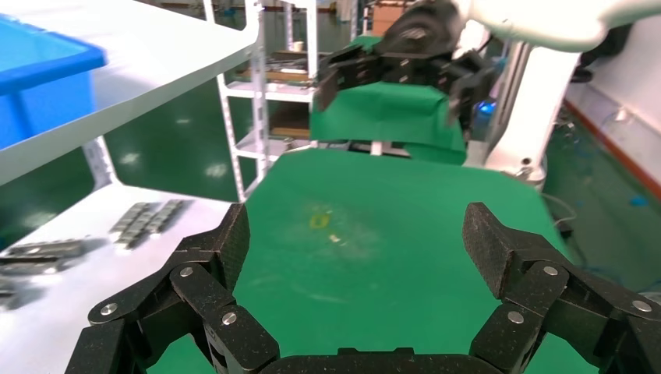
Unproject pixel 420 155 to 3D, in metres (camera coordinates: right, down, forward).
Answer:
(0.369, -0.123, 1.298)

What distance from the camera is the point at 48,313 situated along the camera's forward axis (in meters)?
0.500

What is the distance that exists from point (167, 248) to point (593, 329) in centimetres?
63.8

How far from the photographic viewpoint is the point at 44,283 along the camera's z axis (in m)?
0.541

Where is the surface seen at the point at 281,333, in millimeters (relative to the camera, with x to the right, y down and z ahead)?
(-60, 199, 455)

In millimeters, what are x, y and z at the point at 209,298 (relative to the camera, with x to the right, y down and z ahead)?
(-33, 32, 95)

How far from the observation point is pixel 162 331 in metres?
0.101

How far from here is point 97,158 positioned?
75.0 cm

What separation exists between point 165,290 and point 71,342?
19.67 inches

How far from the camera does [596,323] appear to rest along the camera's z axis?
0.096 meters

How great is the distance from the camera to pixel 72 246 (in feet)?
1.933

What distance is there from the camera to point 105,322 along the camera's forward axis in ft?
0.290

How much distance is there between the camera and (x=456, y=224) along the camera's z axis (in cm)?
62.5

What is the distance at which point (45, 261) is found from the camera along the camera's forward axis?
0.560 m

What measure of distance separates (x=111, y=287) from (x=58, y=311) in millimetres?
68

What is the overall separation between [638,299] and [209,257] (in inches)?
4.99
